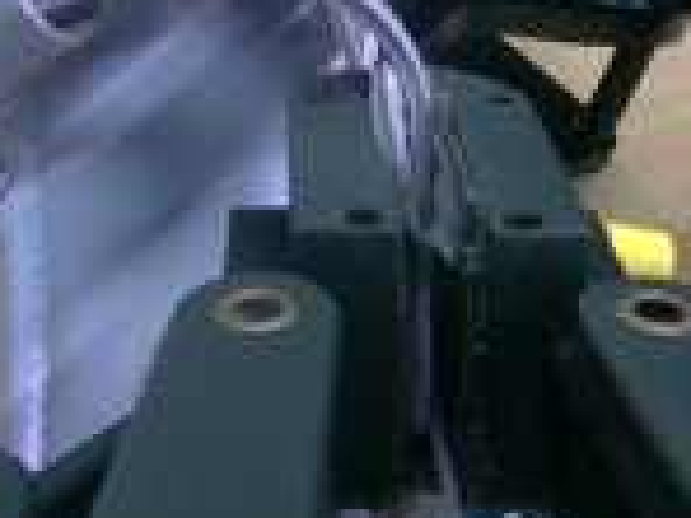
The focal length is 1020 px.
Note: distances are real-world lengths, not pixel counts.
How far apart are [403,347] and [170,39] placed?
54 mm

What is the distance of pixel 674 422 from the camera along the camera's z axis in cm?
6.5

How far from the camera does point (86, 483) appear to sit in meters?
0.07

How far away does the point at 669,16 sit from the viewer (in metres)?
0.38

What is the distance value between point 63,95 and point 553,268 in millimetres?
66

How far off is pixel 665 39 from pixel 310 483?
35.9 centimetres

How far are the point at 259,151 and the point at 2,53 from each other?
0.03 metres

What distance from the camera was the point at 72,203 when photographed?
0.12m

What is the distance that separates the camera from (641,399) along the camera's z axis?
67 mm

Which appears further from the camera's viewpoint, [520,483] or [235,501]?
[520,483]

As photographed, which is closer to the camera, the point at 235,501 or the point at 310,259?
the point at 235,501

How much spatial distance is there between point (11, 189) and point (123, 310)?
0.02 meters

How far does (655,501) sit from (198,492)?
0.03 meters

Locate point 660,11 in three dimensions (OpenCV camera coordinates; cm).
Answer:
(11.8, -9.3, 37.3)

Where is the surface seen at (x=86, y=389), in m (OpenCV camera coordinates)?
(-0.028, 0.014, 0.110)

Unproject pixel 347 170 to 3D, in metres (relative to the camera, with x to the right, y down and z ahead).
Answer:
(0.000, -0.008, 0.092)

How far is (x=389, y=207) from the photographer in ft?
0.28

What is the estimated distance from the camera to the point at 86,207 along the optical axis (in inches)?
4.61

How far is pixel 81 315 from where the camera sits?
0.11 m

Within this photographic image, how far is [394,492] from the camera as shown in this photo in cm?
9.2
